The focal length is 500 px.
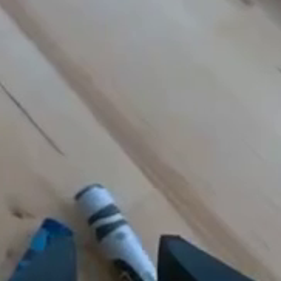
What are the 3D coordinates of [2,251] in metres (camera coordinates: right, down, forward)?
(-0.035, 0.028, 0.123)

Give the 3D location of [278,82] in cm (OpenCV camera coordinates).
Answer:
(4.2, -1.8, 16.3)

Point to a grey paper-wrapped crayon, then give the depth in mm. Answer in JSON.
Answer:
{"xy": [118, 255], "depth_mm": 123}

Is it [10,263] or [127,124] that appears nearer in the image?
[10,263]

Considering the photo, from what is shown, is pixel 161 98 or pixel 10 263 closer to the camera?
pixel 10 263

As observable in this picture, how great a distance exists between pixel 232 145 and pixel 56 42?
0.061 m

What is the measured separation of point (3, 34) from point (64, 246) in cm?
8.3

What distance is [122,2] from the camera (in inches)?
6.52

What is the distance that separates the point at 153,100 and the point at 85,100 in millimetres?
20

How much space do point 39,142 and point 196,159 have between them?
0.147 ft

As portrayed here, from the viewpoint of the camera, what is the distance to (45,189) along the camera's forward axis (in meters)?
0.133

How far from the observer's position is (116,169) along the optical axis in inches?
5.49

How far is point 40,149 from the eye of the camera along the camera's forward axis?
13.8 cm

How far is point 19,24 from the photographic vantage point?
155mm

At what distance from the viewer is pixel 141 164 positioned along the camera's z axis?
0.465 ft

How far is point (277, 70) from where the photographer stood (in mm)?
165

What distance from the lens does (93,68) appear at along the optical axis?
6.01 inches
